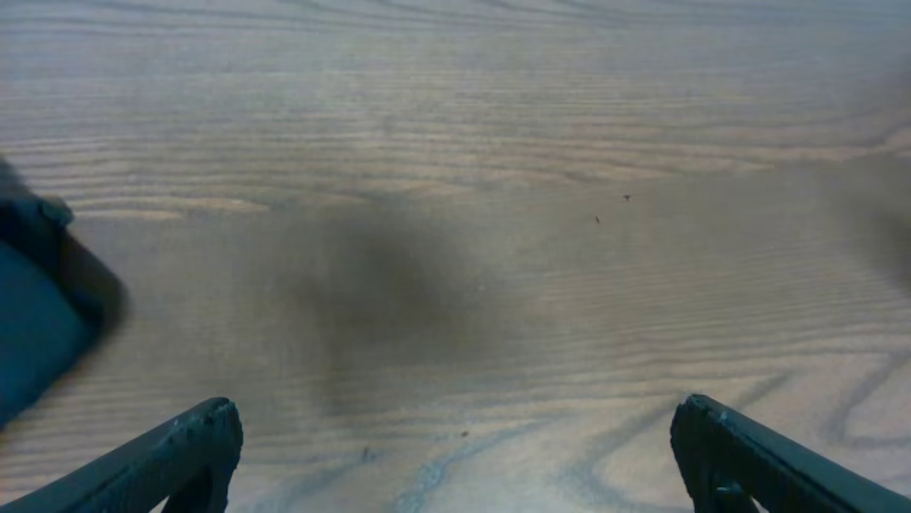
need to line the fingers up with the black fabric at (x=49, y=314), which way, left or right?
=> Left.
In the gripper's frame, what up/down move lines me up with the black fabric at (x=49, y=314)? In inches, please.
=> Down 3 in.
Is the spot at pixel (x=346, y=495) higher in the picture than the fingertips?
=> No.
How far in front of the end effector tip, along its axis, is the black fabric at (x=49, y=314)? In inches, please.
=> 6 in.
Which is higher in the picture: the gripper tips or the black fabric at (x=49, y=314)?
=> The black fabric at (x=49, y=314).
